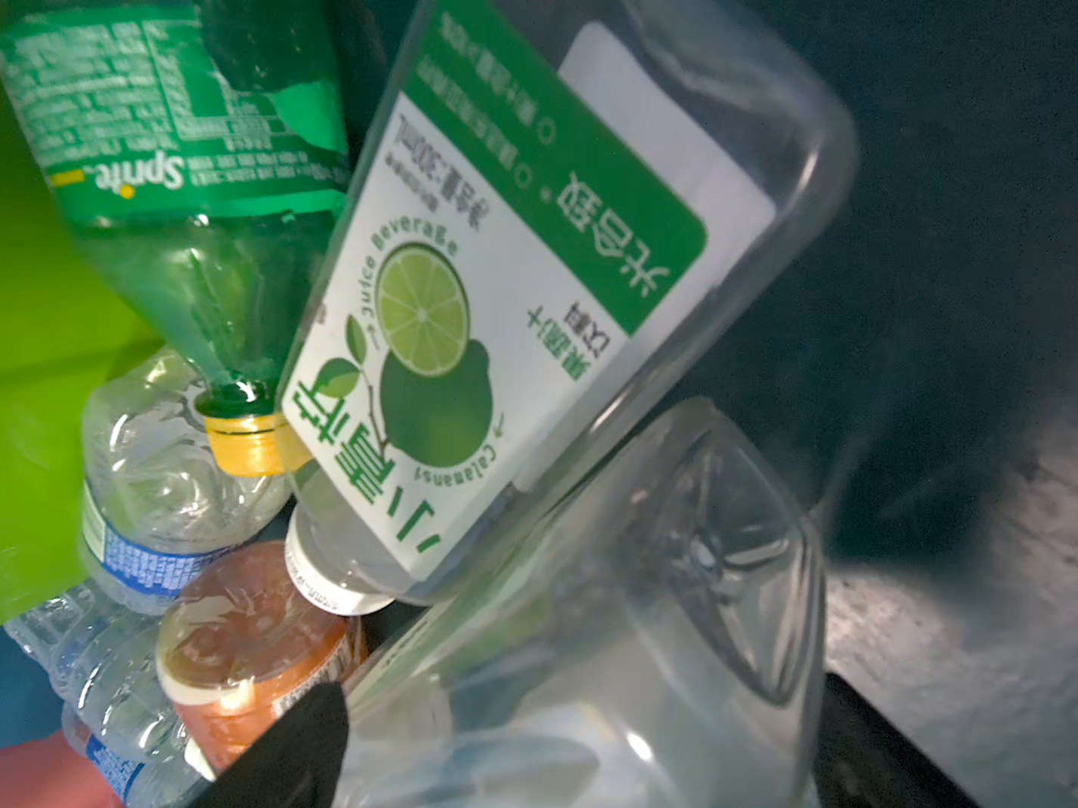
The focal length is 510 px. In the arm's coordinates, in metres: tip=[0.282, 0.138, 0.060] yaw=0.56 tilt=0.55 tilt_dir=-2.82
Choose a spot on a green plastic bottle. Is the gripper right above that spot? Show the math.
Green plastic bottle: at (176, 105)
Where the gripper would land: (645, 570)
Offset right in the picture ≈ -0.083 m
Offset up in the picture ≈ 0.099 m
Picture right, in the arm's axes = (cos(yaw), sin(yaw)) = (cos(0.56), sin(0.56)) = (0.847, 0.531)
Picture up, in the arm's axes = (-sin(yaw), cos(yaw)) = (-0.531, 0.847)
Move = offset right × picture right + offset up × picture up = -0.083 × (0.847, 0.531) + 0.099 × (-0.531, 0.847) = (-0.123, 0.040) m
Goal = tip + move = (0.282, 0.138) + (-0.123, 0.040) = (0.159, 0.178) m
Distance to move = √((-0.123)² + 0.040²) = 0.129 m
Lined up (within 0.02 m)? 0.129 ≥ 0.02, so no
